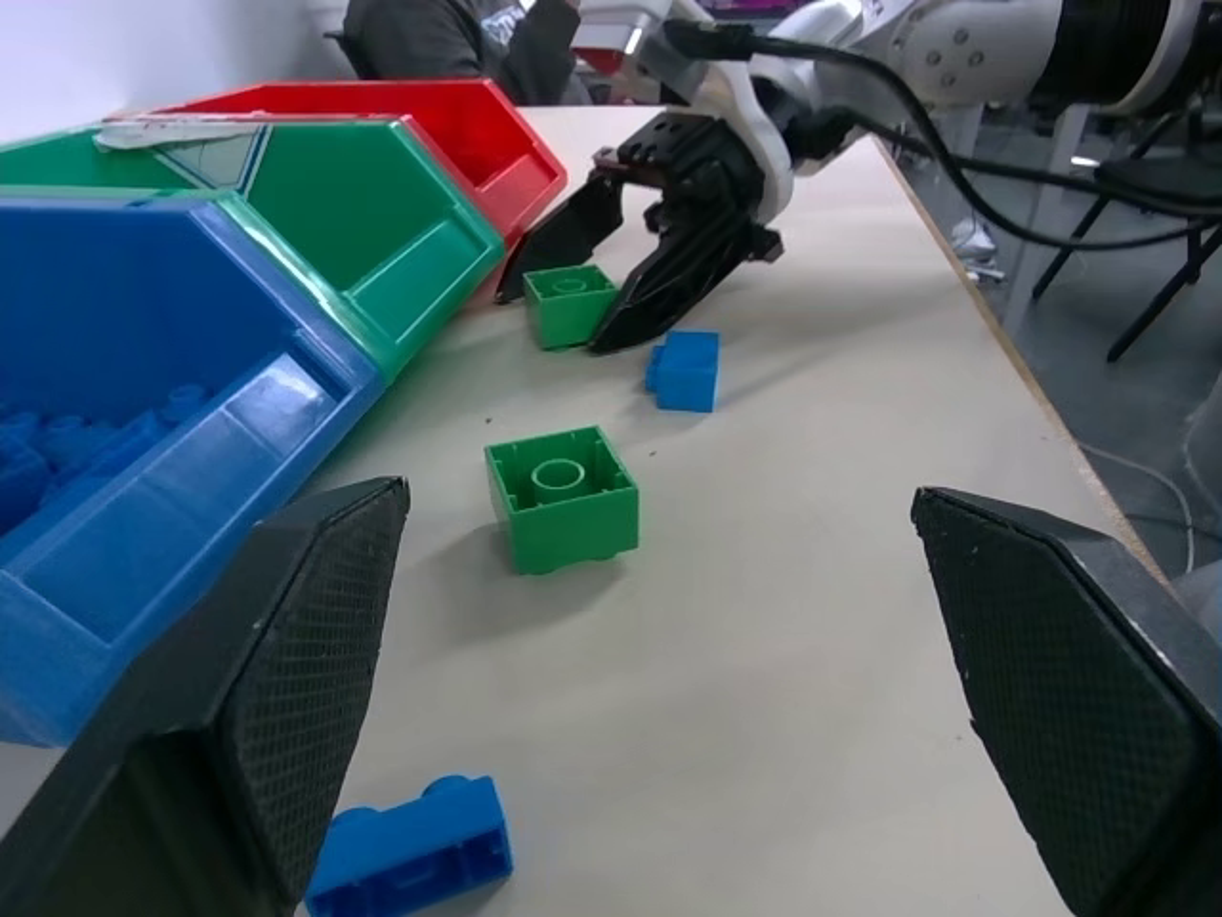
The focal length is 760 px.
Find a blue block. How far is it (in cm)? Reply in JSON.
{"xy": [680, 377], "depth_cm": 25.4}
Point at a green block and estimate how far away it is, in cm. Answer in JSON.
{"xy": [566, 497], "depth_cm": 18.9}
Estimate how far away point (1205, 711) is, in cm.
5.7
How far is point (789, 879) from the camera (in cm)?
12.5
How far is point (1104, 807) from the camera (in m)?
0.065
